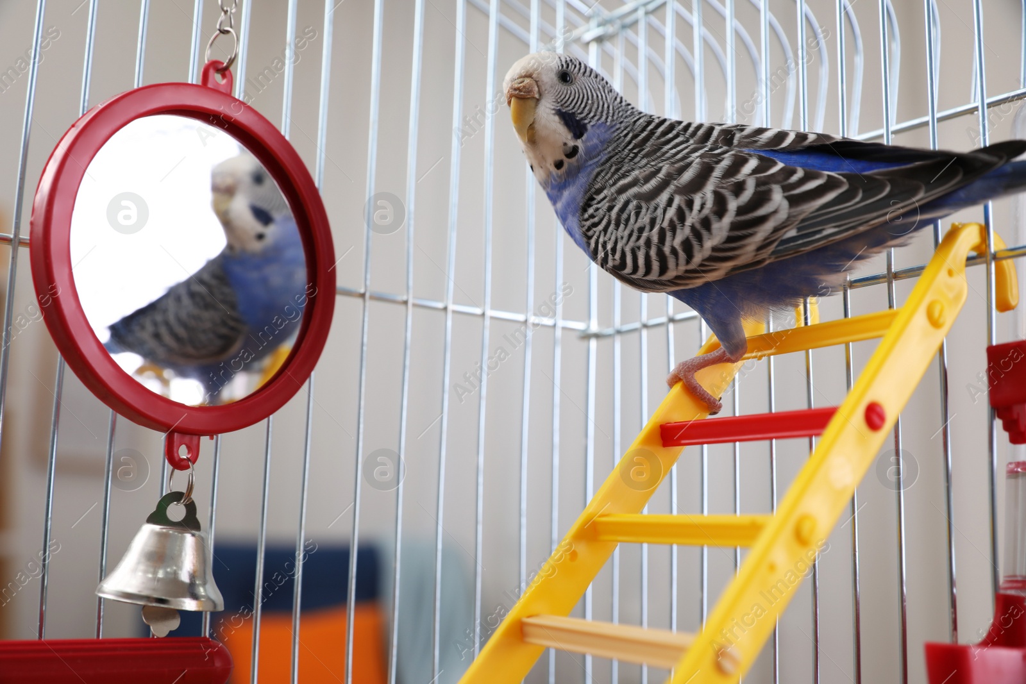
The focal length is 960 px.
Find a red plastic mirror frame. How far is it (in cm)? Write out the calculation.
Pixel: (66, 292)
Edge pixels: (158, 83), (195, 461)
Size in the image = sqrt((195 - 158)**2 + (461 - 83)**2) = 380 px
Actual size ~ 8.6 cm
Depth = focal length * actual size / size in the image = 960 * 8.6 / 380 = 21.7 cm
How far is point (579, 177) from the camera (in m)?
0.244
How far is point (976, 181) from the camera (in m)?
0.192
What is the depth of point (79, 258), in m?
0.209
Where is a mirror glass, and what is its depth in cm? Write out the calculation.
Pixel: (188, 261)
Edge pixels: (141, 119), (235, 400)
Size in the image = sqrt((235 - 141)**2 + (400 - 119)**2) = 296 px
Actual size ~ 7.1 cm
Depth = focal length * actual size / size in the image = 960 * 7.1 / 296 = 23.0 cm
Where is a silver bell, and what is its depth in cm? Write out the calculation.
Pixel: (165, 568)
Edge pixels: (154, 631), (185, 492)
Size in the image = sqrt((185 - 154)**2 + (631 - 492)**2) = 142 px
Actual size ~ 3.0 cm
Depth = focal length * actual size / size in the image = 960 * 3.0 / 142 = 20.3 cm
